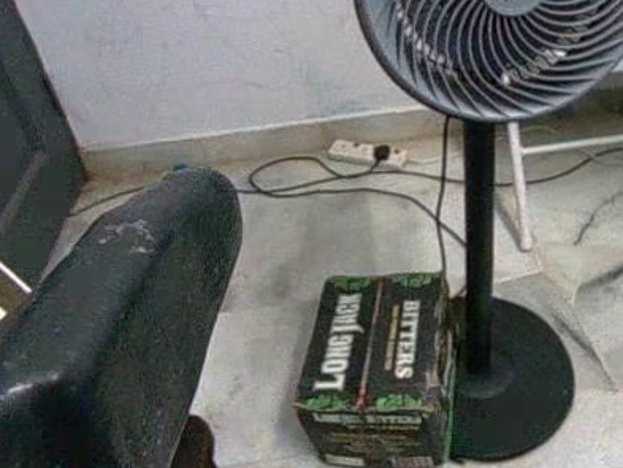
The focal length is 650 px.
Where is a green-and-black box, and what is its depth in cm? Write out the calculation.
Pixel: (381, 364)
Edges: (370, 465), (380, 277)
Size in the image = √((380 - 370)² + (465 - 277)²) = 188 px
Actual size ≈ 25.6 cm
Depth = focal length × actual size / size in the image = 650 × 25.6 / 188 = 88.5 cm
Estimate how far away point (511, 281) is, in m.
1.129
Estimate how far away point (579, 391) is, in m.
0.960
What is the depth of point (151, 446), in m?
0.072
